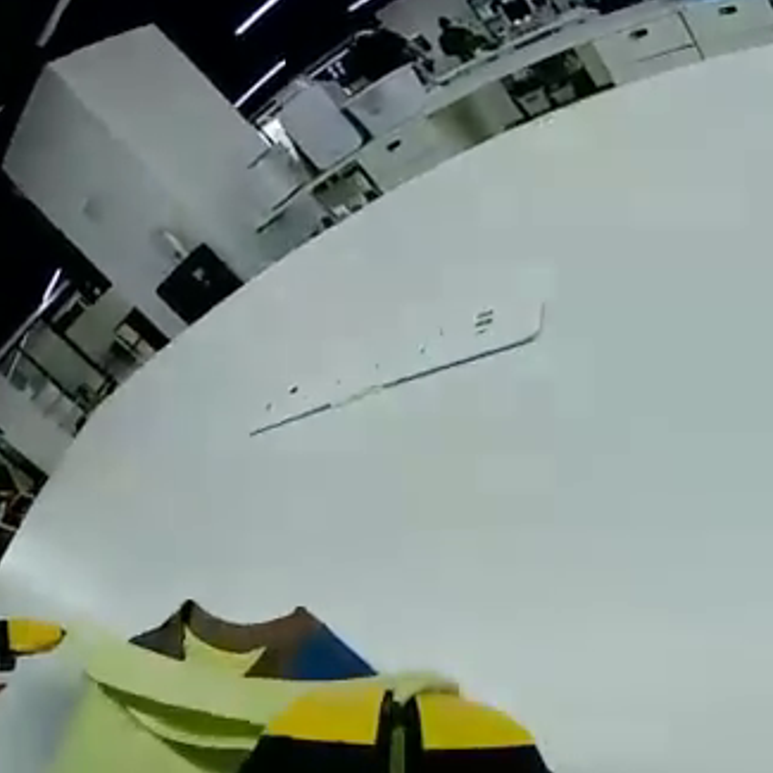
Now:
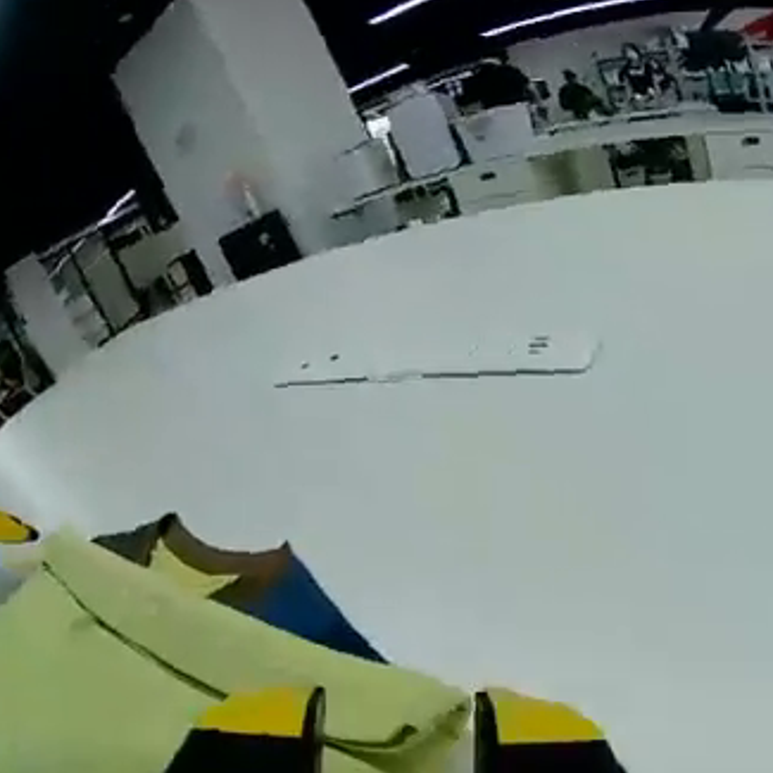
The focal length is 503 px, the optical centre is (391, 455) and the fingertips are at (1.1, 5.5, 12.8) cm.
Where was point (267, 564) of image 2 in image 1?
[289, 631]
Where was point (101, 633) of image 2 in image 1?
[164, 733]
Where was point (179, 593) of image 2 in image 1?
[219, 677]
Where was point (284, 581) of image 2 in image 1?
[310, 645]
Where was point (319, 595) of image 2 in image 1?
[346, 652]
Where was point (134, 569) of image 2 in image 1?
[172, 663]
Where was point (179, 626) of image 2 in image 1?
[230, 708]
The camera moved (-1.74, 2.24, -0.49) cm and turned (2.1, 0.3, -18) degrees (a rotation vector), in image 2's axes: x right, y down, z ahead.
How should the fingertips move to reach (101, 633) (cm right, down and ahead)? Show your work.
Same point in image 1: (164, 733)
Lens distortion: too large to triangulate
Estimated depth ≈ 23.9 cm
Right of the camera ≈ -16.6 cm
Down from the camera ≈ 10.2 cm
From the fingertips = (right, down, depth) - fingertips = (-16.6, 10.2, 23.9) - (1.1, 5.5, 12.8) = (-17.7, 4.7, 11.1) cm
Between the fingers? no
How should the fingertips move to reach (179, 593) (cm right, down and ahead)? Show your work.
Same point in image 1: (219, 677)
Lens distortion: too large to triangulate
Estimated depth ≈ 23.3 cm
Right of the camera ≈ -10.8 cm
Down from the camera ≈ 7.0 cm
From the fingertips = (right, down, depth) - fingertips = (-10.8, 7.0, 23.3) - (1.1, 5.5, 12.8) = (-11.9, 1.5, 10.5) cm
Between the fingers? no
